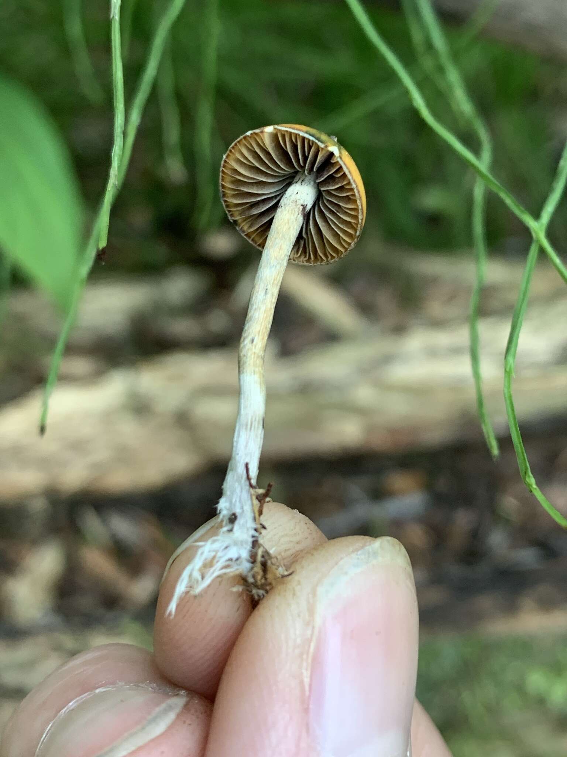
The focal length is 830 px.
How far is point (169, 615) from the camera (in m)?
0.088
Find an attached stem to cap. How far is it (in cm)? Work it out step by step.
Pixel: (250, 403)
Edge pixels: (171, 612), (302, 173)
Size in the image = √((302 − 171)² + (612 − 173)²) = 458 px
Actual size ≈ 4.8 cm
Depth = focal length × actual size / size in the image = 830 × 4.8 / 458 = 8.7 cm
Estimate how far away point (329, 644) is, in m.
0.081
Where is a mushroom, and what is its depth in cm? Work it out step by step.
Pixel: (287, 226)
Edge pixels: (174, 608), (302, 128)
Size in the image = √((302 − 174)² + (608 − 128)²) = 497 px
Actual size ≈ 5.4 cm
Depth = focal length × actual size / size in the image = 830 × 5.4 / 497 = 9.0 cm
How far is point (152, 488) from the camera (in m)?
0.147
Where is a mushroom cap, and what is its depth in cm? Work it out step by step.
Pixel: (274, 176)
Edge pixels: (228, 149), (361, 229)
Size in the image = √((361 − 228)² + (229 − 149)²) = 155 px
Actual size ≈ 1.8 cm
Depth = focal length × actual size / size in the image = 830 × 1.8 / 155 = 9.6 cm
